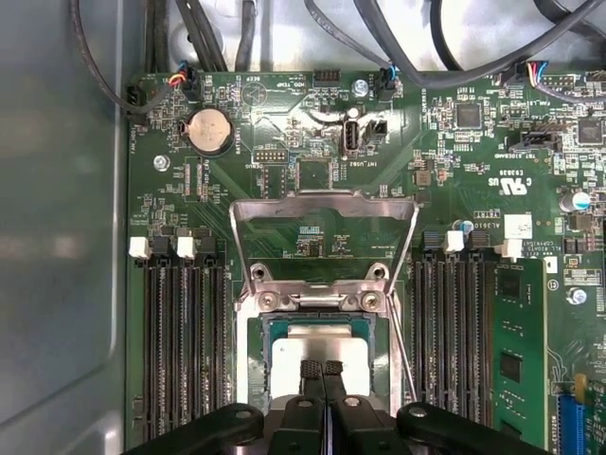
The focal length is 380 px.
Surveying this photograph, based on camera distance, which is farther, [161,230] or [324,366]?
[161,230]

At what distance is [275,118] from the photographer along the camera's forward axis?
0.586ft

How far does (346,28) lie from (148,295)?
166mm

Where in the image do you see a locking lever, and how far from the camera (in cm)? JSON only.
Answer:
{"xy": [402, 352], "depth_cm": 17.2}

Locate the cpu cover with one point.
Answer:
(322, 201)

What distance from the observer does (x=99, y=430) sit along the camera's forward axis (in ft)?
0.52

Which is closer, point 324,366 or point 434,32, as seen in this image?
point 324,366

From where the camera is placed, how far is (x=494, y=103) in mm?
178

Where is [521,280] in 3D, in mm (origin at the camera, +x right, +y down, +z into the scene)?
(89, 20, 151)

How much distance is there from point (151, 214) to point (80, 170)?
0.129 ft

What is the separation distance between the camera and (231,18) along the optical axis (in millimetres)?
199

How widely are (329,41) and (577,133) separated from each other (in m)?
0.13

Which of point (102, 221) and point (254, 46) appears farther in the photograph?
point (254, 46)

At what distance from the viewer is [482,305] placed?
17.0 centimetres

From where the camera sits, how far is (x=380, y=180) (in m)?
0.18

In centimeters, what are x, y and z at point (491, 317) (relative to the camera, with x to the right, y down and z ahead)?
(8.5, 3.8, 16.7)

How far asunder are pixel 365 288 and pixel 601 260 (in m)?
0.11

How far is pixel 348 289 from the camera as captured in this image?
17.0 centimetres

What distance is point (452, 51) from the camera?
0.632ft
